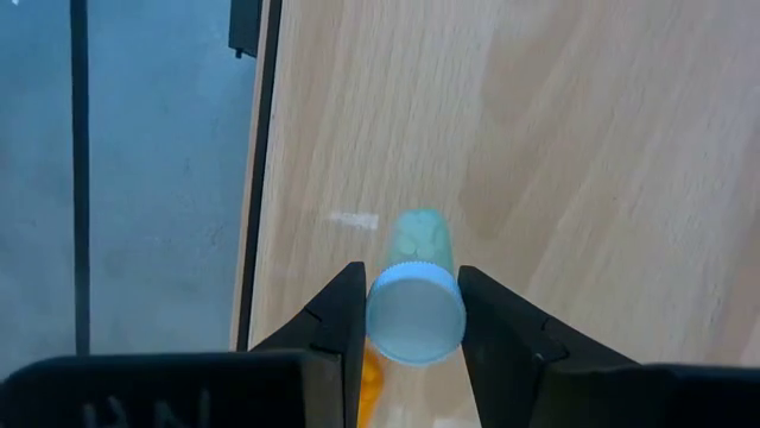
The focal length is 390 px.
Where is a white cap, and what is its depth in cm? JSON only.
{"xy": [416, 304], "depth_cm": 9.1}
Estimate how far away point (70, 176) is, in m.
1.397
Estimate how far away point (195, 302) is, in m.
1.336
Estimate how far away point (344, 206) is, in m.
0.180
